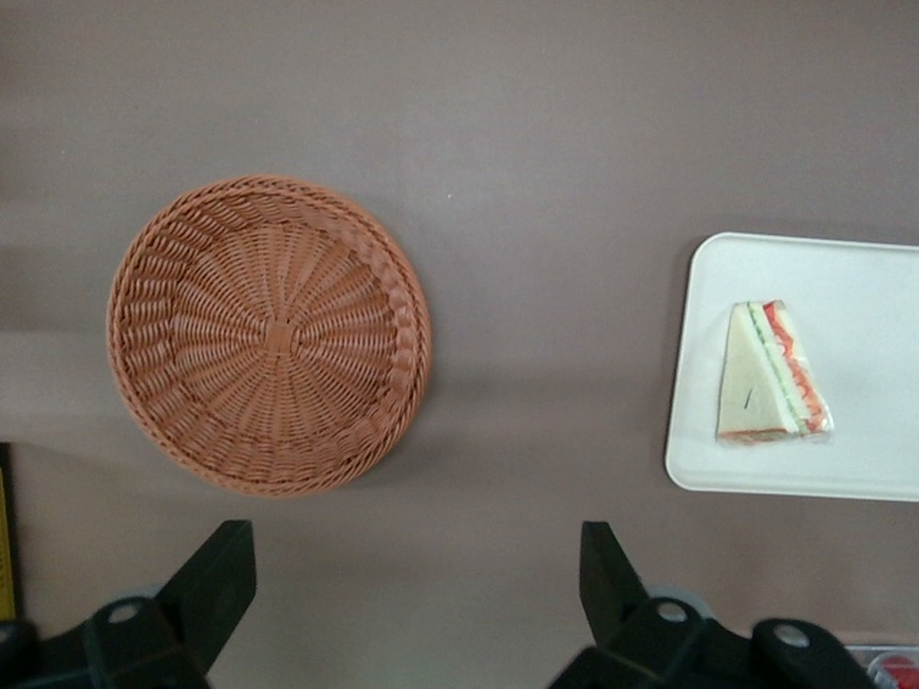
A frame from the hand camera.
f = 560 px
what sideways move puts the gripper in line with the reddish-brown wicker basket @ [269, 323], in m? About 0.174 meters left, I think.
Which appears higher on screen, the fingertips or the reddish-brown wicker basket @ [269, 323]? The reddish-brown wicker basket @ [269, 323] is higher in the image.
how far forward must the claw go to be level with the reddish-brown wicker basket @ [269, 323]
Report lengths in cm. About 38.4 centimeters along the axis.
